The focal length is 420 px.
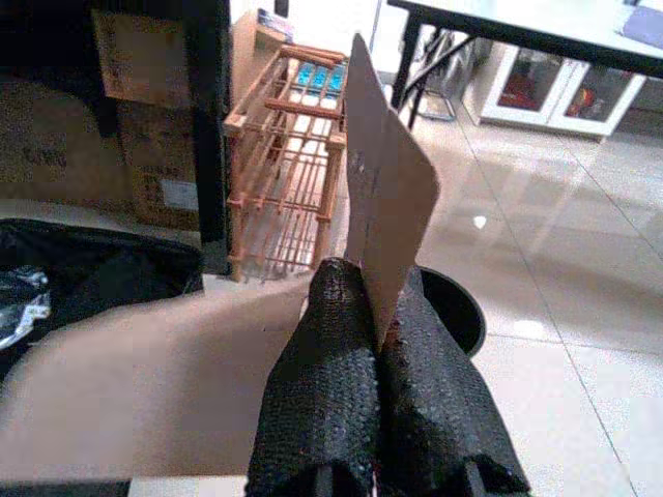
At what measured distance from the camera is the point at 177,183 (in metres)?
1.079

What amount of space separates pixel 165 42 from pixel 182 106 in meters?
0.126

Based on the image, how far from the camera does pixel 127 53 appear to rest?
2.754 ft

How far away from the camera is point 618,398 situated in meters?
0.967

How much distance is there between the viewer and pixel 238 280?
1.076 m

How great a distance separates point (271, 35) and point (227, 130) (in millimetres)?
640

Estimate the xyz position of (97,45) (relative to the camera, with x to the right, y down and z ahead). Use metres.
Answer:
(-0.468, -0.398, 0.831)

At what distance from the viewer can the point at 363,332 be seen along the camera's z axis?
0.213 feet

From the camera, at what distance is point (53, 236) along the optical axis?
0.863 meters

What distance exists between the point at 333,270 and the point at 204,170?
2.864 feet

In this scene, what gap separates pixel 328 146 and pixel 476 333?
1.462 feet

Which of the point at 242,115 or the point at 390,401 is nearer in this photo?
the point at 390,401

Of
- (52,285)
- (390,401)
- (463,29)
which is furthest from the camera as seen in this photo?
(52,285)

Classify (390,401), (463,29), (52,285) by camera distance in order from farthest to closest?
(52,285)
(463,29)
(390,401)

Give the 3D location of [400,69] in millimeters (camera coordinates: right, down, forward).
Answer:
(134, -347, 831)

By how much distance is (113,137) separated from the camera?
1013mm

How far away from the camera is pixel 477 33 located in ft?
2.449

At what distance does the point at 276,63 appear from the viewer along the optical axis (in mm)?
1101

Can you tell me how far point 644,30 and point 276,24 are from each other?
101.7cm

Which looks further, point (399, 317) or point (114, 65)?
point (114, 65)

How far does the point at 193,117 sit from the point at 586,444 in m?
1.050

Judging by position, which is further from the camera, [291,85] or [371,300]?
[291,85]

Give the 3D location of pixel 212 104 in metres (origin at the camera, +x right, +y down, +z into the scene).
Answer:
(-0.231, -0.271, 0.807)
